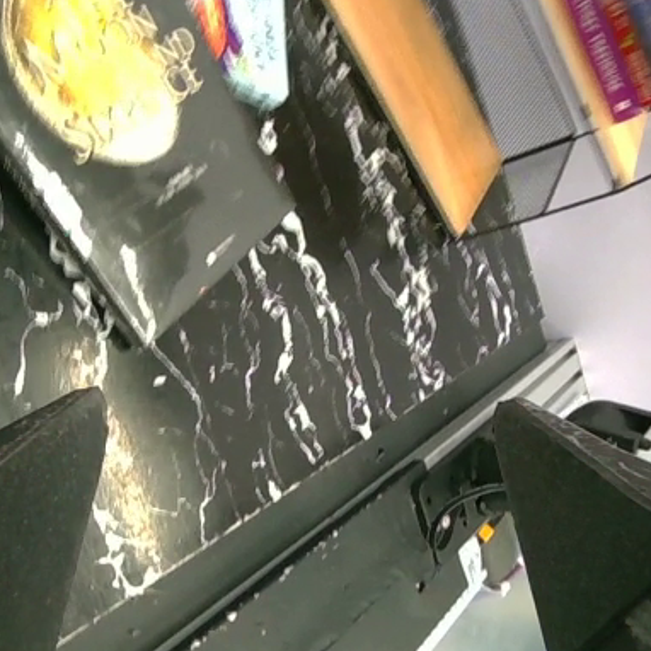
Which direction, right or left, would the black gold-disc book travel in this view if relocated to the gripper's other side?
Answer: right
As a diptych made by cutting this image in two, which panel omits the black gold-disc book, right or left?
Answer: right
